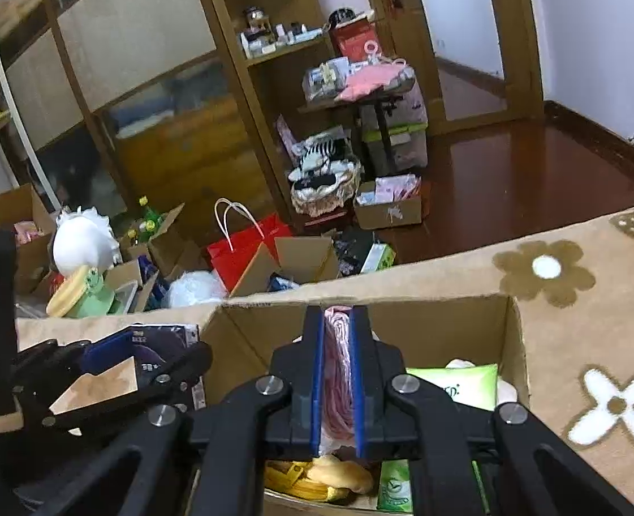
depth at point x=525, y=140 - 153.2 centimetres.
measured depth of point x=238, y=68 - 106.9 centimetres.
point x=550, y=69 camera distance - 145.0 centimetres.
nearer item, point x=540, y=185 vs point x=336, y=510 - Point x=336, y=510.
